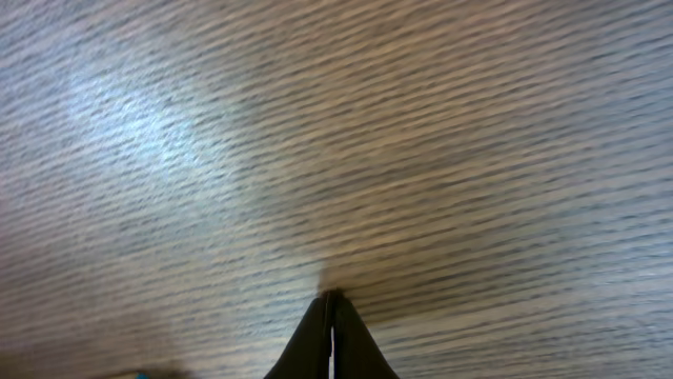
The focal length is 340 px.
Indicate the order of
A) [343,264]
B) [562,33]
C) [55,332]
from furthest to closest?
[55,332], [343,264], [562,33]

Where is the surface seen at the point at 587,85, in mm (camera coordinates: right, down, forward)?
(54, -22, 72)

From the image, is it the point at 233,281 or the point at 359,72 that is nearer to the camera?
the point at 359,72

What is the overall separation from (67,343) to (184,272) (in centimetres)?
5.6

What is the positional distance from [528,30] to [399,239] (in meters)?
0.054

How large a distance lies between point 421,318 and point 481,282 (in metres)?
0.019

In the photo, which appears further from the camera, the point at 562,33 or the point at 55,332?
the point at 55,332

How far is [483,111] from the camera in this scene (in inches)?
2.99

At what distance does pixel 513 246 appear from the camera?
84 mm

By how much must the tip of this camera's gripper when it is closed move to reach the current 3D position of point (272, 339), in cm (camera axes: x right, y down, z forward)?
(-1.8, 1.0, 0.7)

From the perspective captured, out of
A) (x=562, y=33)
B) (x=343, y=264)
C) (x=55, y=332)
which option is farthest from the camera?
(x=55, y=332)

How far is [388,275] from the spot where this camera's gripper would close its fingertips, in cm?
1.9

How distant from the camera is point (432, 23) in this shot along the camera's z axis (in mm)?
72

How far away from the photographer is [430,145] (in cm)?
8.0

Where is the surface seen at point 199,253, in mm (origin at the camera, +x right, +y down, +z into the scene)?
(-38, 18, 97)

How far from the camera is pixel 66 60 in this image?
86 mm

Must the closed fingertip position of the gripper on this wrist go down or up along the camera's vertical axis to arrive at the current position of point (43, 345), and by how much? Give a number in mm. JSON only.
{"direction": "down", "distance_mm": 19}

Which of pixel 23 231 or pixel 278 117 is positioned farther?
pixel 23 231

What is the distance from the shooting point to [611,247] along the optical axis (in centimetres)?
8.1

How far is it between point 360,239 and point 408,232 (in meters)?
0.012

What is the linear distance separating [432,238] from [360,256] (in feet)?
0.063

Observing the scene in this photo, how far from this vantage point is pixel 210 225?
0.094 meters

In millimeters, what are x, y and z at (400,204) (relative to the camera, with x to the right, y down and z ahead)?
(17, 4, 85)

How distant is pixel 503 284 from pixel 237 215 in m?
0.072

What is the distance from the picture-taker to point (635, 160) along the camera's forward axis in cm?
7.4

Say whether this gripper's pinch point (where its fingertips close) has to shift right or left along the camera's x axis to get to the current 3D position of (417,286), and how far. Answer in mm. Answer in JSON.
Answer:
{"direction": "right", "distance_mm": 23}

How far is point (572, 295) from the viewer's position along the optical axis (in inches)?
3.36
